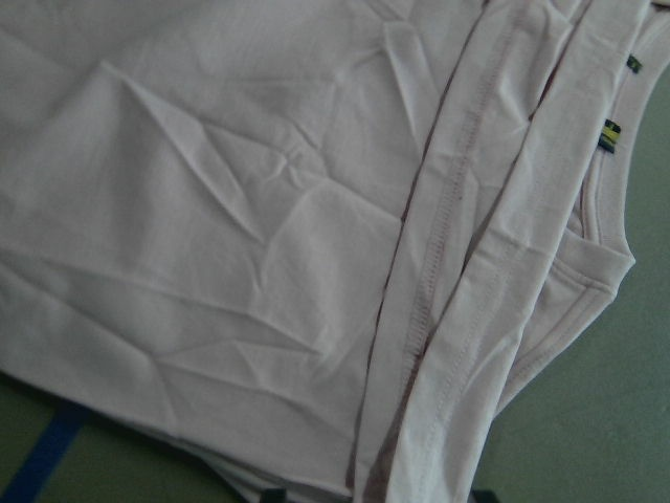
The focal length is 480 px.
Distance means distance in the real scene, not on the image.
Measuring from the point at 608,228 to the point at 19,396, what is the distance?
0.835 ft

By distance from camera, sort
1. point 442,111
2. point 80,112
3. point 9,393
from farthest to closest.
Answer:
1. point 442,111
2. point 80,112
3. point 9,393

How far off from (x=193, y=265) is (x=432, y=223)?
101 mm

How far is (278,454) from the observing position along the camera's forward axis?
177 millimetres

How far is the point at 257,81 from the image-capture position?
203mm

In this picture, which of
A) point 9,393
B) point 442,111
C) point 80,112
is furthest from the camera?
point 442,111

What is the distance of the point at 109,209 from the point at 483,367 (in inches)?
6.30

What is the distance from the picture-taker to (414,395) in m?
0.193

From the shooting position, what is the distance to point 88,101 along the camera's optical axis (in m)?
0.184

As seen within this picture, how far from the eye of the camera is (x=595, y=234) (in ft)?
0.754

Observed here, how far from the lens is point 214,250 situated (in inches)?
7.29

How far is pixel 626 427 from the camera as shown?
8.45 inches

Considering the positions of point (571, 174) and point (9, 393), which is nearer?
point (9, 393)

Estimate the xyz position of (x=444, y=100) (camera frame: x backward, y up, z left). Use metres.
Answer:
(-0.224, 0.069, -0.050)

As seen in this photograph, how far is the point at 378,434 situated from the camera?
18.7 centimetres

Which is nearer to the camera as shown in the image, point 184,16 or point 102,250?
point 102,250

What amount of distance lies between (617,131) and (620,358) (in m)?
0.113

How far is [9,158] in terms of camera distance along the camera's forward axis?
0.175 m

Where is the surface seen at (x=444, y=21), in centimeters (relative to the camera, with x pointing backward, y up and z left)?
(-23.3, 11.0, -5.2)

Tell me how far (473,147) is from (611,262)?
84mm

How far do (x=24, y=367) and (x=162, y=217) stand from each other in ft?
0.224

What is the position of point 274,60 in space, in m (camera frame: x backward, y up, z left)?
(-0.207, 0.081, 0.026)

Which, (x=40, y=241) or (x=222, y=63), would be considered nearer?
(x=40, y=241)
